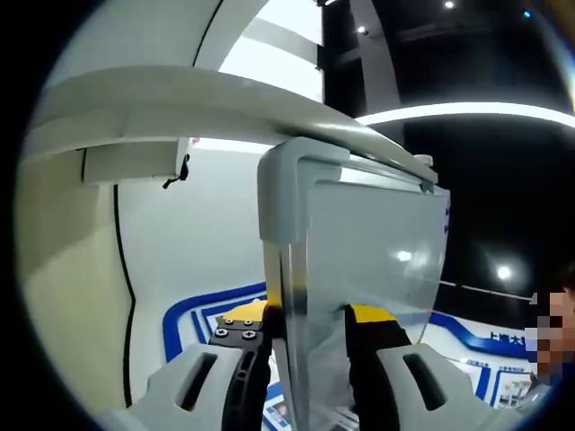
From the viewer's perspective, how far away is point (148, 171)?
1.946 ft

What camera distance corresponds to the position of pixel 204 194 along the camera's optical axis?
1.541 m

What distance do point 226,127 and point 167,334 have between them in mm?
1661

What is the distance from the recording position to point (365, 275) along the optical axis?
131 millimetres

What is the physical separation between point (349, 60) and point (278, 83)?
1.237m

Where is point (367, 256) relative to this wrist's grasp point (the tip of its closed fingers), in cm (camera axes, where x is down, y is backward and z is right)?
(-2.1, -0.7, 5.1)

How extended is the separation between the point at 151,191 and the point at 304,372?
5.705 feet

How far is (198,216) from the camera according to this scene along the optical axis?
1510mm

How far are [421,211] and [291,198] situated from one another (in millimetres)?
220

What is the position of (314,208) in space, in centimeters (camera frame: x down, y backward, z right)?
(-0.4, -9.3, 0.6)

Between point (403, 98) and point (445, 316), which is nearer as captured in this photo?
point (445, 316)

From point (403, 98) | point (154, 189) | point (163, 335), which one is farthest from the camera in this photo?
point (403, 98)

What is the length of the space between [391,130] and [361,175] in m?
2.145

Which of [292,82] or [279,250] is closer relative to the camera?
[279,250]

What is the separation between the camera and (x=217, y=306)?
4.872ft

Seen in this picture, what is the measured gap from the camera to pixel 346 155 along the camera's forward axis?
9.8cm

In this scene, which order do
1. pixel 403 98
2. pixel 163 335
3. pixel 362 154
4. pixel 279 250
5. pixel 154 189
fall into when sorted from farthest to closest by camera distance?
pixel 403 98 → pixel 154 189 → pixel 163 335 → pixel 362 154 → pixel 279 250

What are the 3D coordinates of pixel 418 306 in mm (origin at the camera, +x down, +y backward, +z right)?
(182, -298, 233)

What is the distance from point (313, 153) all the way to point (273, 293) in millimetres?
70

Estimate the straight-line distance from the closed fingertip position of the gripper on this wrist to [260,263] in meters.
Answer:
1.910

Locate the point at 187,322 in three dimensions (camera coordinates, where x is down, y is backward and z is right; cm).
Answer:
(90.0, -119.5, -97.0)

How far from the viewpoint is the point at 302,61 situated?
2.289m

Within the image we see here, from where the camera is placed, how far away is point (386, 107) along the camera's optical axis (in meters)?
1.733

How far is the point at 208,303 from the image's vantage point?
150.5 cm

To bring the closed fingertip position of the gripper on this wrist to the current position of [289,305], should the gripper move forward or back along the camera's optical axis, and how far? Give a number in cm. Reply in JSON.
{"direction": "back", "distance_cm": 3.8}

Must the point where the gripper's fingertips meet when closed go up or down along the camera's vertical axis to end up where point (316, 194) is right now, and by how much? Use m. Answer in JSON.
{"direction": "up", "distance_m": 0.061}
